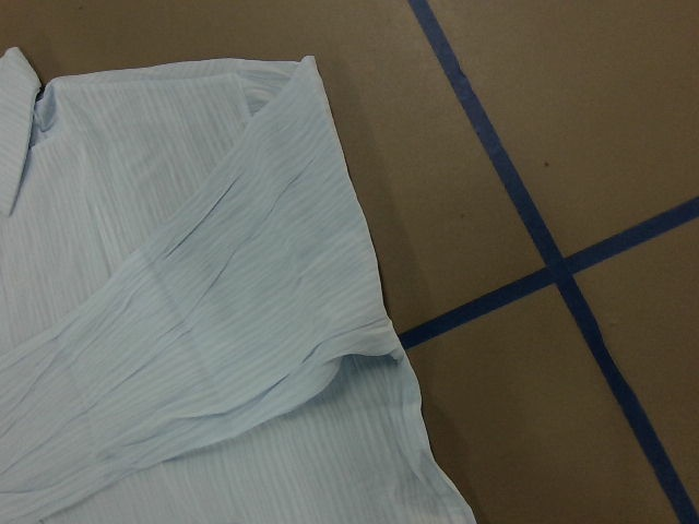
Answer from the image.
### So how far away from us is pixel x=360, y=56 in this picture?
32.0 centimetres from the camera.

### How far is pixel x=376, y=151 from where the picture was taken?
Somewhere near 31.2 centimetres.

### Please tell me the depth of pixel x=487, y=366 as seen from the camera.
Looks like 28.7 centimetres.

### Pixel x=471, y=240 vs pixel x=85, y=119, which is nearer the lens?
Should be pixel x=471, y=240.

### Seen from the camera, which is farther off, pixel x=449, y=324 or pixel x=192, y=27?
The farther one is pixel x=192, y=27.

